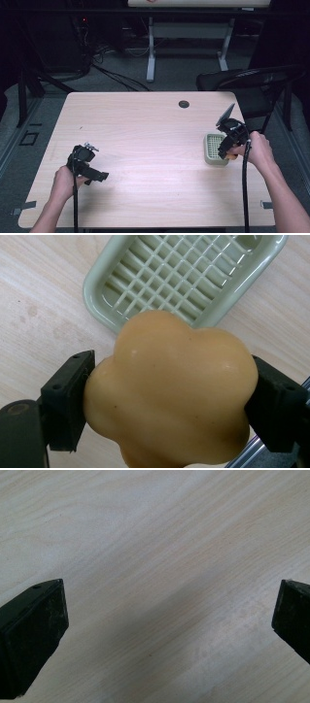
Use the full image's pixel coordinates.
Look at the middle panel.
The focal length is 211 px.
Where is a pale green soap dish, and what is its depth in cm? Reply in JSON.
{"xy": [190, 276], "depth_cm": 15.8}
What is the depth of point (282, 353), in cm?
17.9
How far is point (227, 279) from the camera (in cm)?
15.8
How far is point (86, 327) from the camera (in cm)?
17.4
